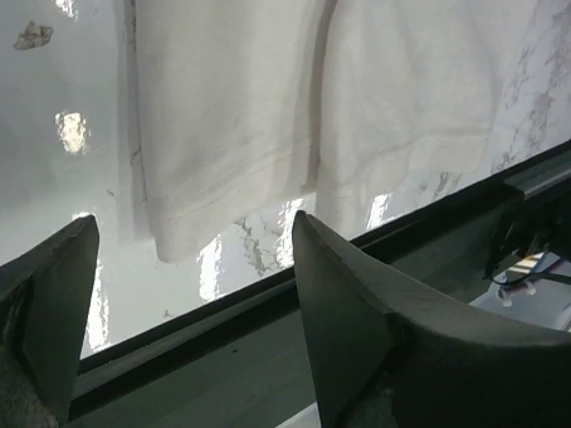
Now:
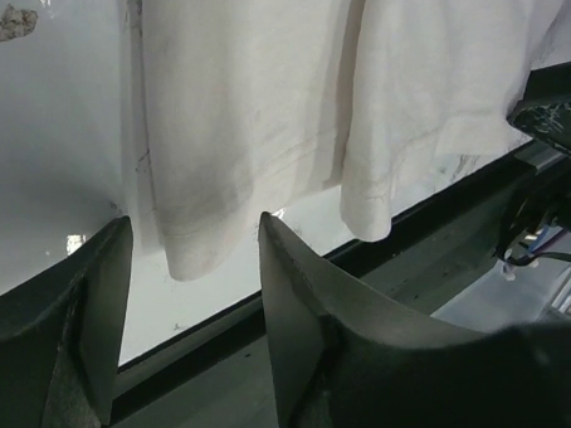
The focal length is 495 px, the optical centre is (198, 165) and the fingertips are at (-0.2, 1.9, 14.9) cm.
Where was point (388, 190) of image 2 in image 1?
[355, 193]
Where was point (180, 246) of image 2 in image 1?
[166, 231]
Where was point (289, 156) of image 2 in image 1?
[266, 159]
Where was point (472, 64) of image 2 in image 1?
[438, 88]
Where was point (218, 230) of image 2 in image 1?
[199, 219]
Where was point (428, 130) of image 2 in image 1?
[398, 144]
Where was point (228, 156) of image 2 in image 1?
[209, 155]
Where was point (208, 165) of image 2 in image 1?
[191, 161]
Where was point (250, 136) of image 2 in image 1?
[230, 139]
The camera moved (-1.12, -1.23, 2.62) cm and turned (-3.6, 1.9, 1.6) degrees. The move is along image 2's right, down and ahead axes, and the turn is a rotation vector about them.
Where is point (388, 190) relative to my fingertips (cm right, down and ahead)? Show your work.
Same point in image 1: (355, 193)
Lens distortion: small
With the camera's turn undone = (355, 193) rotated by (3.6, -1.9, -1.6) degrees = (337, 158)
Shift in x = 337 − 388 = -51 px
Pixels from centre = 337 − 198 = 139 px
Depth = (focal length × move right − pixels from centre × move ahead) / shift = (495 × (-1.12) − 139 × 2.62) / (-51) = (-554.4 − 364.18) / (-51) = -918.58 / (-51) = 18.0 cm
Right of the camera = (x − centre x) × depth / focal length = (388 − 198) × 18.0 / 495 = 6.9 cm
Down from the camera = (y − centre y) × depth / focal length = (190 − 165) × 18.0 / 495 = 0.9 cm
Offset = (right, down, depth) − fingertips = (6.9, 0.9, 18.0) − (-0.2, 1.9, 14.9) = (7.1, -1.0, 3.1) cm
Would the fingertips close on that exact spot? no
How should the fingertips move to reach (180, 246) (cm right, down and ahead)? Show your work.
Same point in image 1: (166, 231)
Lens distortion: small
With the camera's turn undone = (166, 231) rotated by (3.6, -1.9, -1.6) degrees = (151, 201)
Shift in y = 201 − 246 = -45 px
Pixels from centre = 201 − 165 = 36 px
Depth = (focal length × move down − pixels from centre × move ahead) / shift = (495 × (-1.23) − 36 × 2.62) / (-45) = (-608.85 − 94.32) / (-45) = -703.17 / (-45) = 15.6 cm
Right of the camera = (x − centre x) × depth / focal length = (180 − 198) × 15.6 / 495 = -0.6 cm
Down from the camera = (y − centre y) × depth / focal length = (246 − 165) × 15.6 / 495 = 2.6 cm
Offset = (right, down, depth) − fingertips = (-0.6, 2.6, 15.6) − (-0.2, 1.9, 14.9) = (-0.4, 0.7, 0.7) cm
Would the fingertips close on that exact spot? yes
